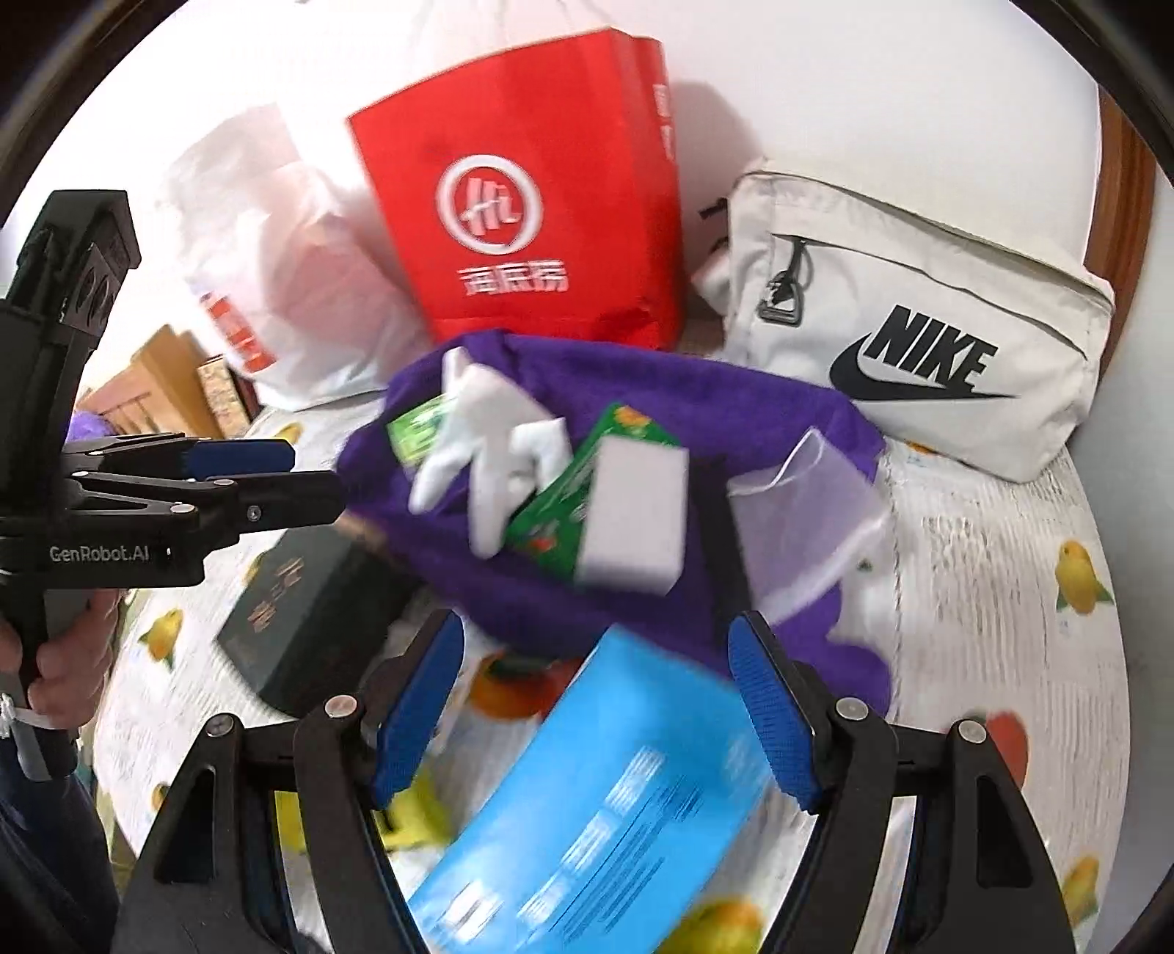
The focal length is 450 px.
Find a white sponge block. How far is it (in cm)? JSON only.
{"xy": [633, 528], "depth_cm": 22.8}
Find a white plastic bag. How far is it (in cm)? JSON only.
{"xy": [307, 319], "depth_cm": 32.0}
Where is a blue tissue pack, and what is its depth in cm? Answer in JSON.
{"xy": [613, 820], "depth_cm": 12.8}
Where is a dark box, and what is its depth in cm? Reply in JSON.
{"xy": [303, 630], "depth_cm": 19.3}
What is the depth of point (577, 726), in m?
0.155
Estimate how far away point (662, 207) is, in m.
0.285
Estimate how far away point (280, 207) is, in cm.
25.0
